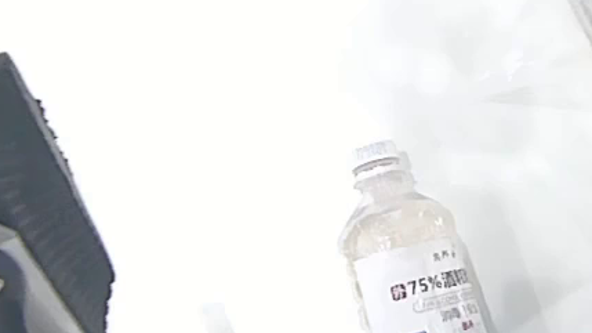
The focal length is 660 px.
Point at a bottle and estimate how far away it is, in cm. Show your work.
Location: (418, 296)
Opposite edges: (366, 327), (480, 298)
Size in pixels = sqrt((480 - 366)**2 + (327 - 298)**2) = 118 px
Real size ~ 6.1 cm
Distance = focal length * real size / size in pixels = 660 * 6.1 / 118 = 34.1 cm
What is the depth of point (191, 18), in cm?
46.7
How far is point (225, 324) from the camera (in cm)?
40.0
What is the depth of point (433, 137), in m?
0.428
